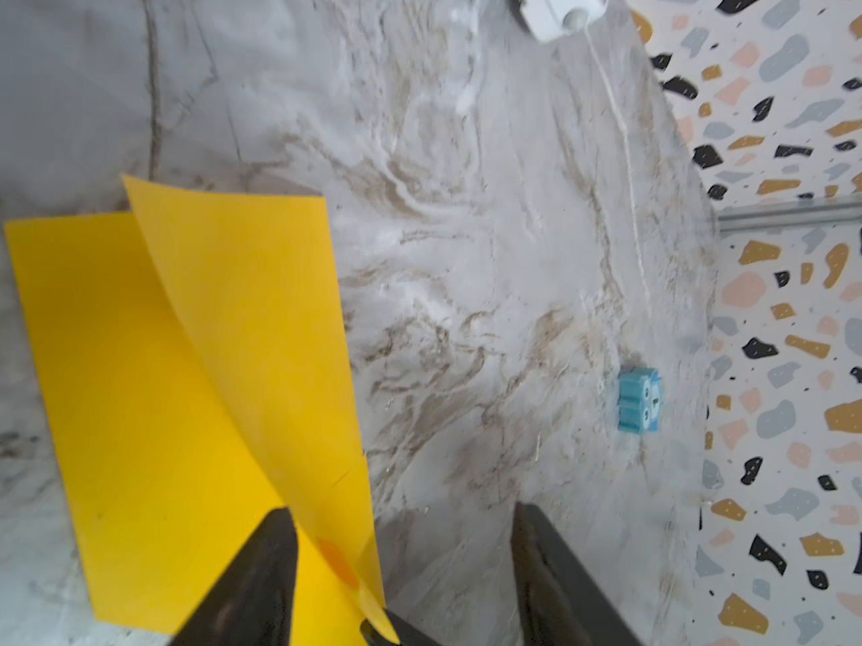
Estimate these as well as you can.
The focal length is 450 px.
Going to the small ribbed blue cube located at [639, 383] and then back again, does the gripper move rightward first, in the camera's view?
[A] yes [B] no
[A]
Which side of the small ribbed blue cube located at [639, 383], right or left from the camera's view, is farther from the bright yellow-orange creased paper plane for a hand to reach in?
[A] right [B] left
[A]
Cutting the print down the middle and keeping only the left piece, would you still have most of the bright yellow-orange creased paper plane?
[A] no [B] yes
[B]
